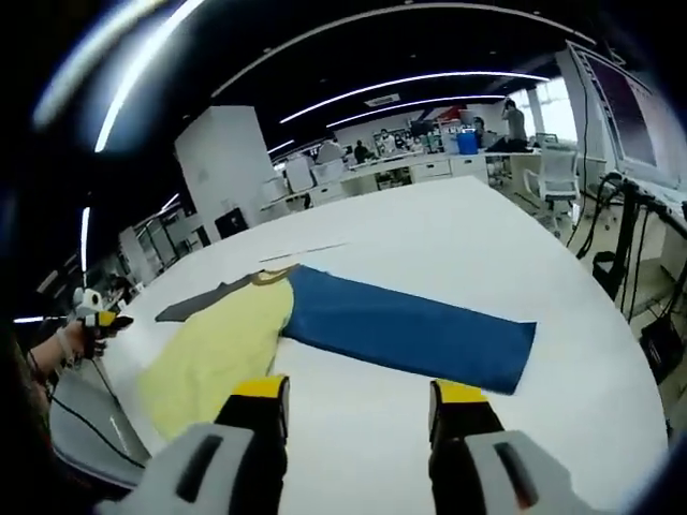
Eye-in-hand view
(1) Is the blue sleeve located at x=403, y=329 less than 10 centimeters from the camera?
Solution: No.
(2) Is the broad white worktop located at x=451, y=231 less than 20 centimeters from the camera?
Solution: No.
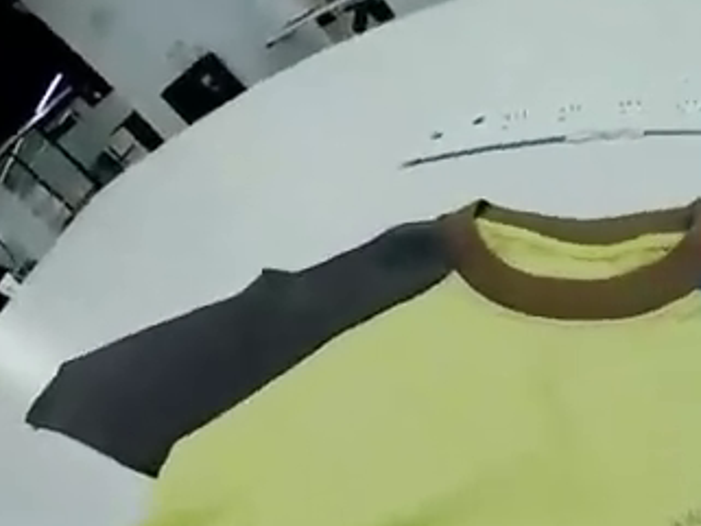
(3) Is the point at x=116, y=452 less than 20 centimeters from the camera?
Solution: No.
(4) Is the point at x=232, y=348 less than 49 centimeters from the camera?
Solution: Yes.
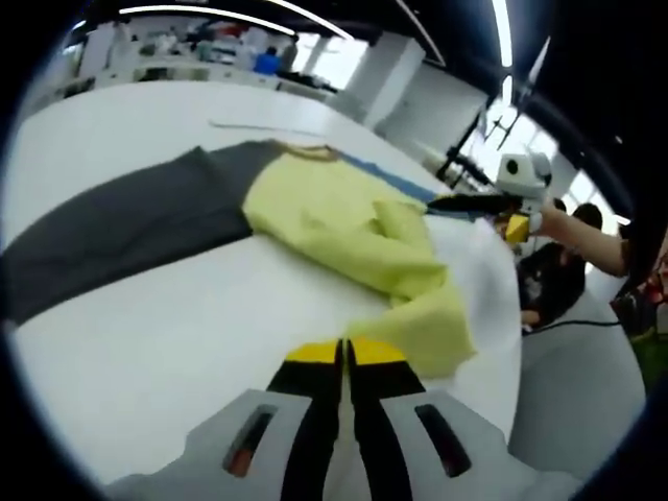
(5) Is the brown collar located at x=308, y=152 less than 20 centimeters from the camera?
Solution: No.
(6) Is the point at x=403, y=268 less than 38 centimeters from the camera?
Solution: Yes.
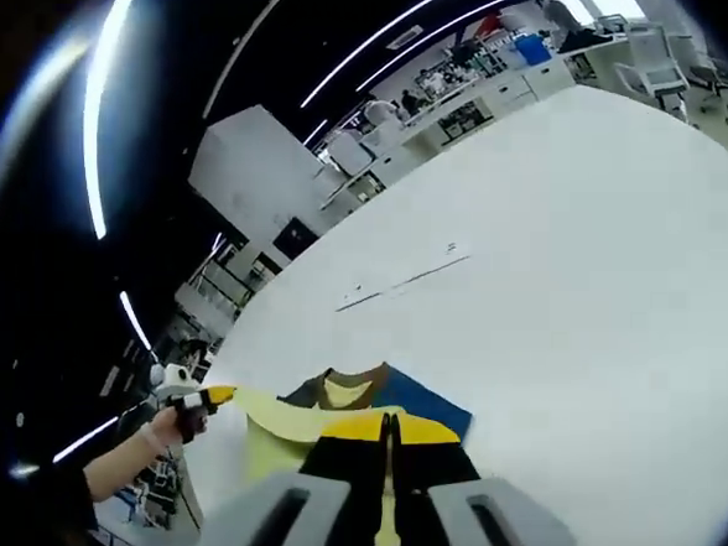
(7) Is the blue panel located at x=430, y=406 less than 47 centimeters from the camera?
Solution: Yes.
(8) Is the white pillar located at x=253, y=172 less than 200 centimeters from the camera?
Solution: No.
